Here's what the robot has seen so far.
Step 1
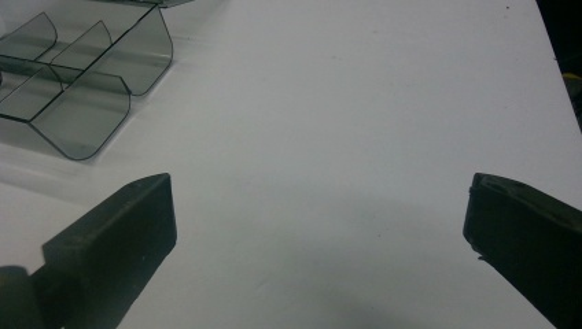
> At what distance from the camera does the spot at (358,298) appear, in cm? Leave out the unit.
13.7
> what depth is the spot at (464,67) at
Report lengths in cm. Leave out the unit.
22.7
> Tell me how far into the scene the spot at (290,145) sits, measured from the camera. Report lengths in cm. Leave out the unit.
19.0
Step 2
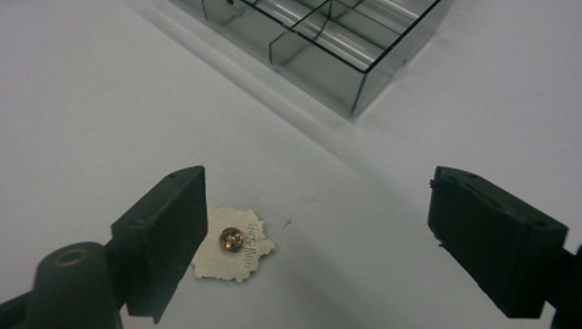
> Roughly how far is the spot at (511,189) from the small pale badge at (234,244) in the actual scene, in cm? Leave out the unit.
15.3
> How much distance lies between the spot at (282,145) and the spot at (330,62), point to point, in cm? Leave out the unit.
5.3
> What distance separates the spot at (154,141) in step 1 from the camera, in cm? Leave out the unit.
19.7
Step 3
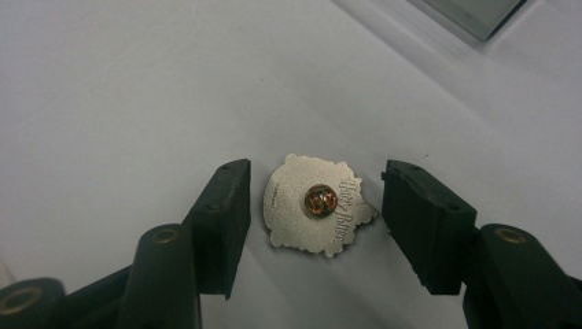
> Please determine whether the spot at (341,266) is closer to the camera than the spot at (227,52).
Yes
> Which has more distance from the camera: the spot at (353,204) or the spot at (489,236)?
spot at (353,204)
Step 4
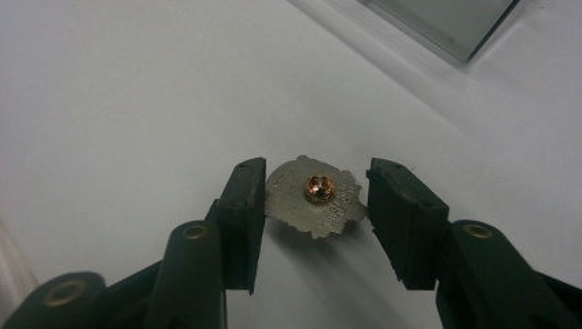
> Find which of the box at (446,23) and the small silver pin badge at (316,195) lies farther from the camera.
box
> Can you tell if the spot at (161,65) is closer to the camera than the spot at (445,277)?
No
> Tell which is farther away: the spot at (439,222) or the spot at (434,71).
spot at (434,71)
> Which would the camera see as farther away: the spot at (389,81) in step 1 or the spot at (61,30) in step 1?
spot at (61,30) in step 1
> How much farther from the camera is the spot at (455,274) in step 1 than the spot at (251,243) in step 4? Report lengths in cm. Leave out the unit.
6.6
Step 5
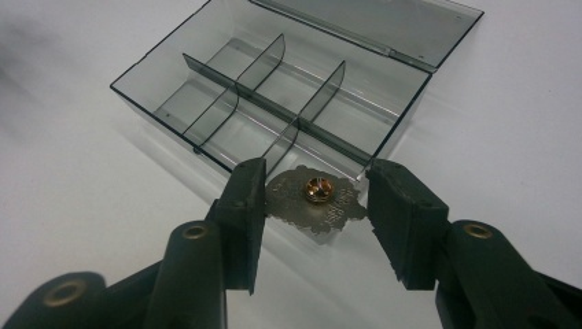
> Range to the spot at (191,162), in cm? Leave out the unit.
22.6
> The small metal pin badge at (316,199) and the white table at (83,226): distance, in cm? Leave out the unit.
19.6
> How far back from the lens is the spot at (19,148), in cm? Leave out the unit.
25.3
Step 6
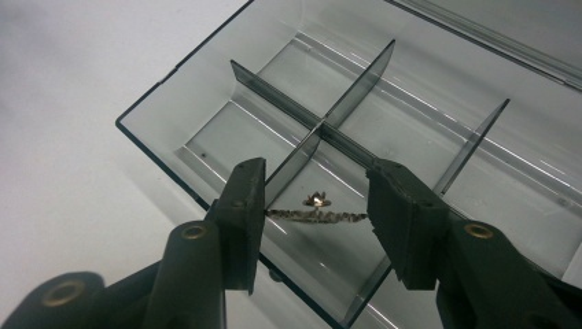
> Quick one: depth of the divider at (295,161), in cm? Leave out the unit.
13.9
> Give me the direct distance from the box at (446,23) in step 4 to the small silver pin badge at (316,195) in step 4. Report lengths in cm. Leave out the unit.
11.7
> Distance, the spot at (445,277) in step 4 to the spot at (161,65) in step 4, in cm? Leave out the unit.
15.0
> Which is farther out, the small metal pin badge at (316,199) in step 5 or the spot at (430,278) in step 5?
small metal pin badge at (316,199) in step 5
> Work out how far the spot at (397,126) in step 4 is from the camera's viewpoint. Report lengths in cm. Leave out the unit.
13.2
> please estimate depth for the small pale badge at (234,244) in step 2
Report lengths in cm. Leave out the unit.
14.0
